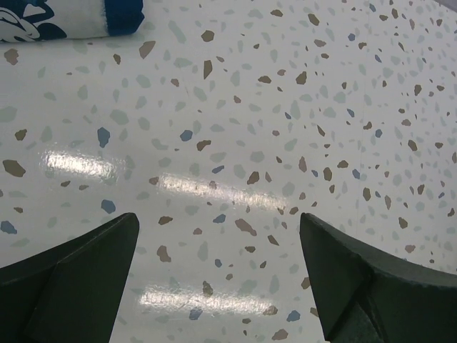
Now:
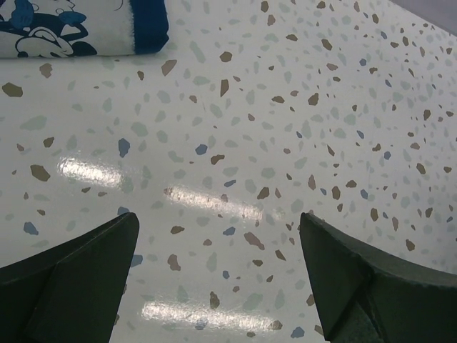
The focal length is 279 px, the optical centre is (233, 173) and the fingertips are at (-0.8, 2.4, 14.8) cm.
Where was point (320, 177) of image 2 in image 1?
[311, 159]
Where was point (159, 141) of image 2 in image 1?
[141, 128]
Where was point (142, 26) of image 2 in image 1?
[114, 4]
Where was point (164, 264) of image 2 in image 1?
[154, 256]
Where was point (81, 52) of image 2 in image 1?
[49, 35]
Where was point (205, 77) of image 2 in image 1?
[186, 59]
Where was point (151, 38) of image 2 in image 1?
[125, 18]
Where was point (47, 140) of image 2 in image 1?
[19, 133]
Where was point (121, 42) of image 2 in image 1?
[92, 23]
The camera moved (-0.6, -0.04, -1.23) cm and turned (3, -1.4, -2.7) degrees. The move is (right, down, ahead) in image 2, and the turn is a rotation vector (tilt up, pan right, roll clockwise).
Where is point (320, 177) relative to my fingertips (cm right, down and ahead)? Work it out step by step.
Match in image 1: (311, 159)
Lens distortion: small
With the camera's turn undone = (311, 159) rotated by (-3, 1.4, 2.7) degrees = (319, 177)
Disparity in x = 319 - 320 = -1 px, too small to triangulate
Depth by eye ≈ 38.5 cm
Right of the camera = (x - centre x) × depth / focal length = (320 - 233) × 38.5 / 279 = 12.0 cm
Down from the camera = (y - centre y) × depth / focal length = (177 - 173) × 38.5 / 279 = 0.6 cm
From the fingertips = (right, down, depth) - fingertips = (12.0, 0.6, 38.5) - (-0.8, 2.4, 14.8) = (12.8, -1.8, 23.7) cm
Would the fingertips close on that exact spot? no
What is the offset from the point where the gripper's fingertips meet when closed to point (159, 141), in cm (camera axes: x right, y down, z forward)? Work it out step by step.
Match in image 1: (141, 128)
Lens distortion: small
With the camera's turn undone = (141, 128) rotated by (-3, 1.4, 2.7) degrees = (151, 139)
Disparity in x = 151 - 159 = -8 px, too small to triangulate
Depth by eye ≈ 32.4 cm
Right of the camera = (x - centre x) × depth / focal length = (159 - 233) × 32.4 / 279 = -8.6 cm
Down from the camera = (y - centre y) × depth / focal length = (141 - 173) × 32.4 / 279 = -3.7 cm
From the fingertips = (right, down, depth) - fingertips = (-8.6, -3.7, 32.4) - (-0.8, 2.4, 14.8) = (-7.8, -6.1, 17.6) cm
Would the fingertips close on that exact spot? no
